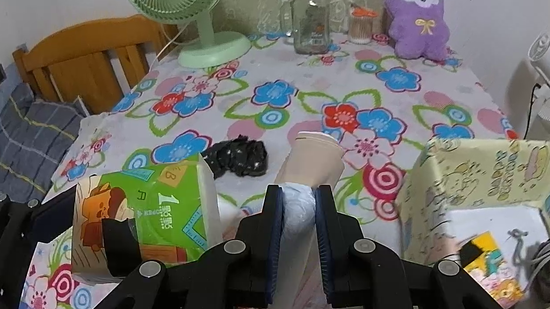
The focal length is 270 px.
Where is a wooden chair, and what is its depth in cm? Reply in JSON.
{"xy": [78, 61], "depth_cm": 71.6}
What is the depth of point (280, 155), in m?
0.330
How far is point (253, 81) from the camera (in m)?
0.477
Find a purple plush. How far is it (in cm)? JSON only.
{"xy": [419, 17], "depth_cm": 48.4}
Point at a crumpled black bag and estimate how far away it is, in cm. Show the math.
Position in the image: (240, 158)
Edges: (233, 139), (235, 174)
Size in pixels = √((235 − 233)² + (174 − 139)²) = 35 px
Real size ≈ 3.9 cm
Distance = focal length × real size ÷ size in pixels = 270 × 3.9 ÷ 35 = 30.1 cm
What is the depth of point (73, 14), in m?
0.639
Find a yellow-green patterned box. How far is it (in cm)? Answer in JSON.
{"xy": [499, 176], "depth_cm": 19.5}
